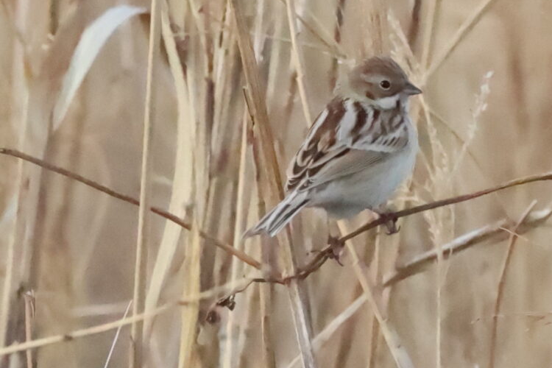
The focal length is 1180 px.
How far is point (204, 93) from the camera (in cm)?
67.4
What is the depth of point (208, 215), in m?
0.68
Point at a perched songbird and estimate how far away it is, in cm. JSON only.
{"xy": [352, 149], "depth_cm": 69.4}
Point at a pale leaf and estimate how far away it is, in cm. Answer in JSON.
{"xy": [88, 55], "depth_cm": 66.5}
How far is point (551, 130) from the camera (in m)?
0.84
